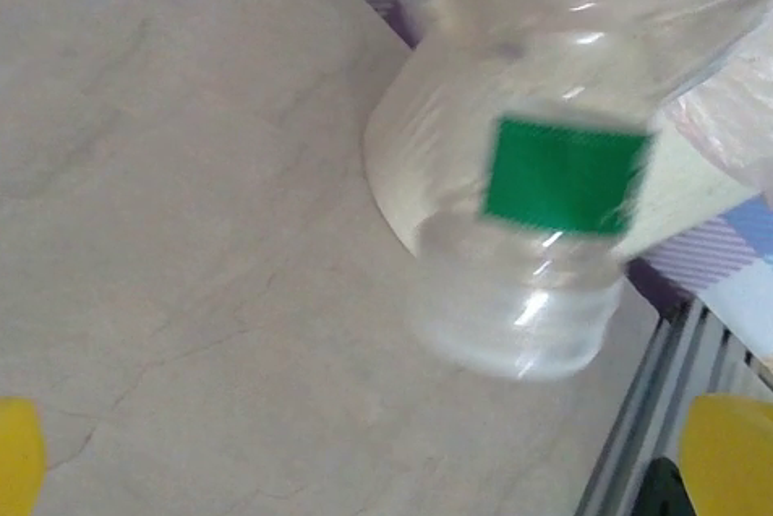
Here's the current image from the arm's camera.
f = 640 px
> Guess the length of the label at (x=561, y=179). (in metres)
0.025
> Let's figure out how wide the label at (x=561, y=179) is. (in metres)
0.018
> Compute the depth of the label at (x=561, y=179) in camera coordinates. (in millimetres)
106
